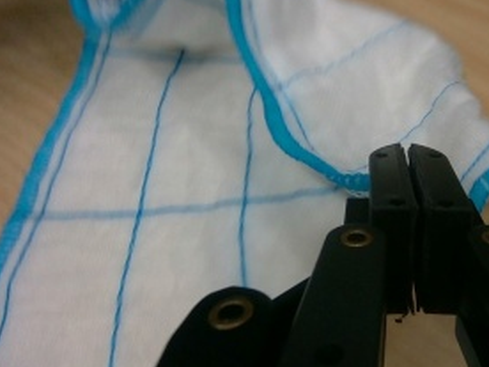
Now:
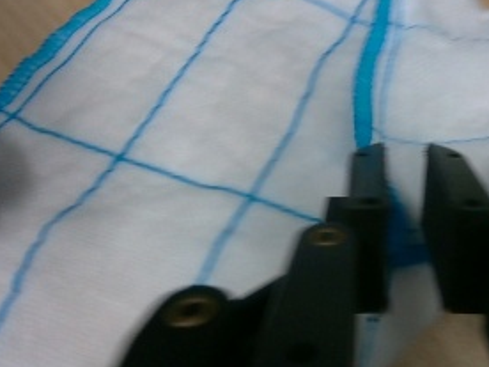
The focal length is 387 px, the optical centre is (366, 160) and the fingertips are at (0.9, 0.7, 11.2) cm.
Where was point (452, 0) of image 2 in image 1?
[301, 30]
